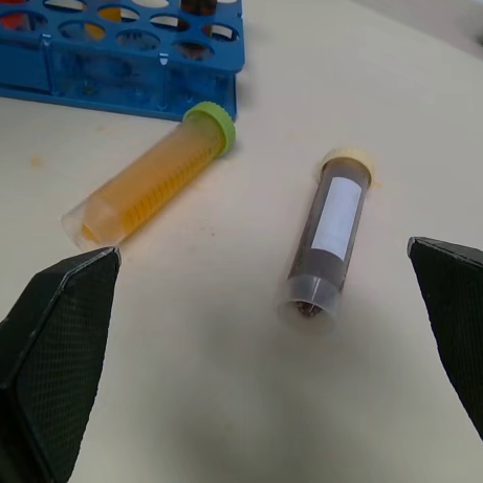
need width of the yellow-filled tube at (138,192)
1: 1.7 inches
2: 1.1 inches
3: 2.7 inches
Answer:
2: 1.1 inches
